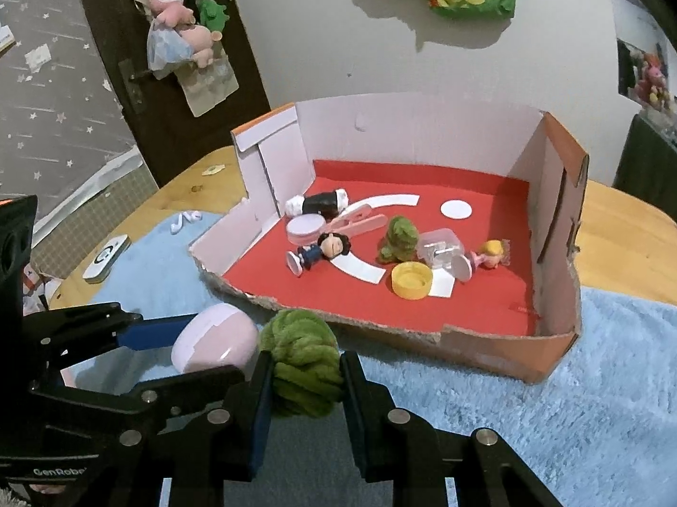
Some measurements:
<question>Left or right: which way does the box @ <546, 353> travel to reach the green fuzzy toy in this shot?</question>
<answer>Left</answer>
<question>Is the green fuzzy toy over 0.01 m across?</question>
<answer>Yep</answer>
